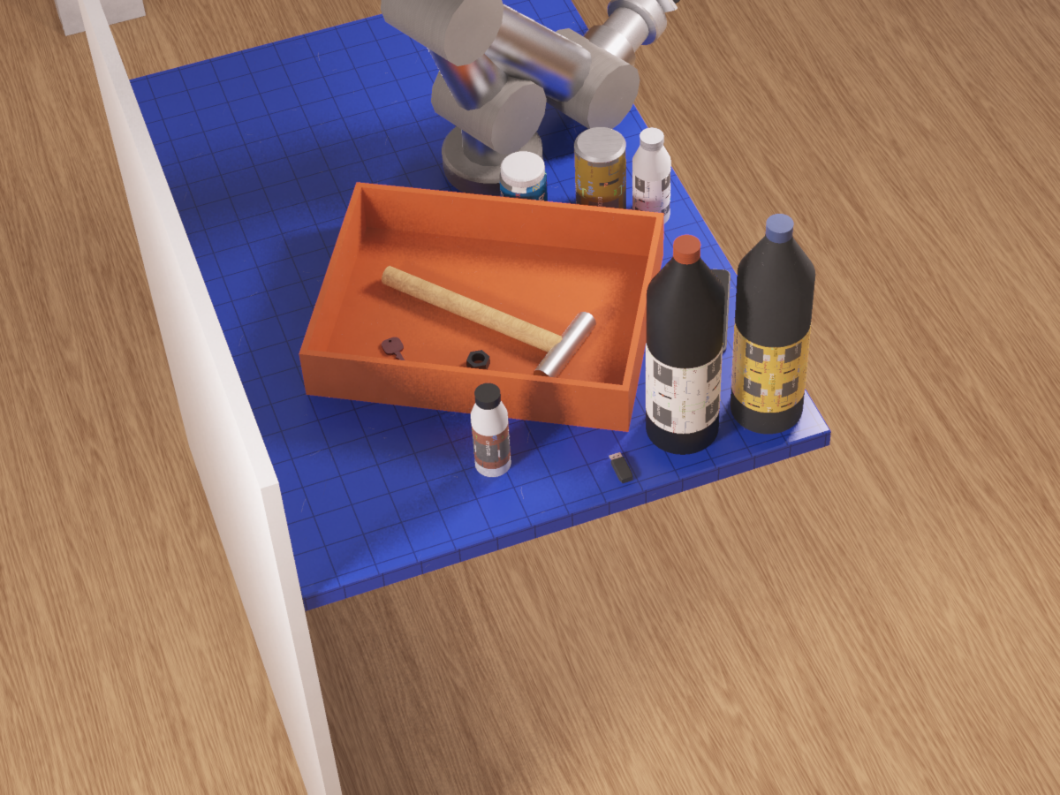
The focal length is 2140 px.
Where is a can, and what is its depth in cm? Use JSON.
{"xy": [601, 168], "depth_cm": 271.4}
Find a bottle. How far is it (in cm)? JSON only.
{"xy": [651, 174], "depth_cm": 272.2}
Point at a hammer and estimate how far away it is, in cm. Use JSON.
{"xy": [500, 321], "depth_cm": 266.1}
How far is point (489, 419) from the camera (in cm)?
245.9
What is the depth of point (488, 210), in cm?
274.6
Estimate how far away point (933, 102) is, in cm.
413.4
